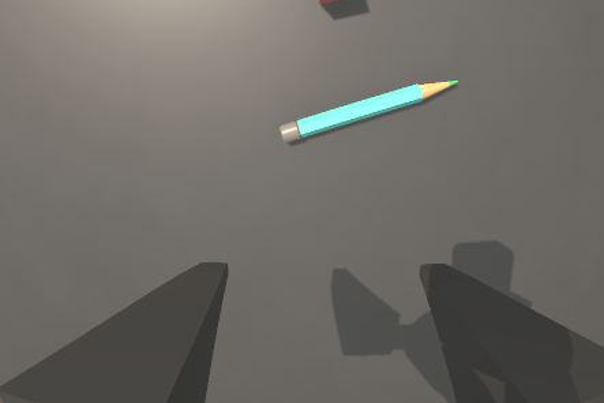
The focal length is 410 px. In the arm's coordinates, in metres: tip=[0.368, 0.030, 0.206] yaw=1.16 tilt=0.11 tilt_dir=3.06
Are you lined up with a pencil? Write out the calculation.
Pencil: at (360, 109)
Spot straight below the gripper: (320, 180)
Error right in the picture ≈ 0.021 m
Error up in the picture ≈ 0.043 m
Picture right, in the arm's axes = (cos(yaw), sin(yaw)) = (cos(1.16), sin(1.16)) = (0.399, 0.917)
Picture up, in the arm's axes = (-sin(yaw), cos(yaw)) = (-0.917, 0.399)
Move = error right × picture right + error up × picture up = 0.021 × (0.399, 0.917) + 0.043 × (-0.917, 0.399) = (-0.031, 0.036) m
Goal = tip + move = (0.368, 0.030) + (-0.031, 0.036) = (0.337, 0.066) m
Distance to move = √((-0.031)² + 0.036²) = 0.048 m
Lined up (within 0.02 m)? 0.048 ≥ 0.02, so no
